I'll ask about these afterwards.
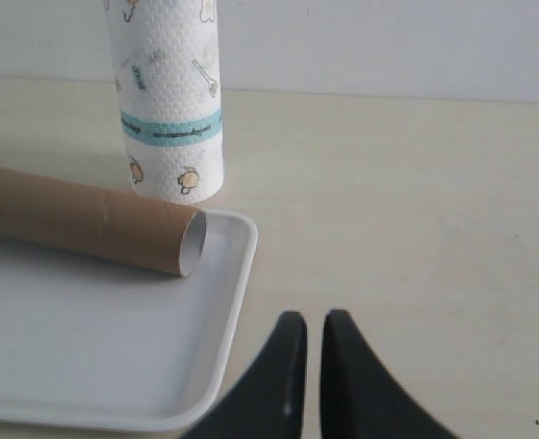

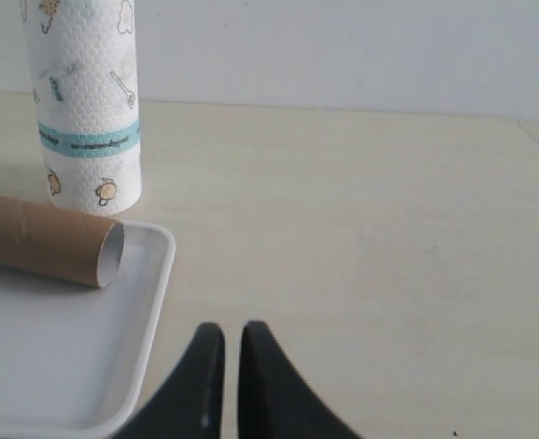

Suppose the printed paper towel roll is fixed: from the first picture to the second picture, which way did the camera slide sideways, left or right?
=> Right
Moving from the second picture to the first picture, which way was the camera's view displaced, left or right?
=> Left
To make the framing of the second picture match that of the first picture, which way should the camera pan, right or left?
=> Left
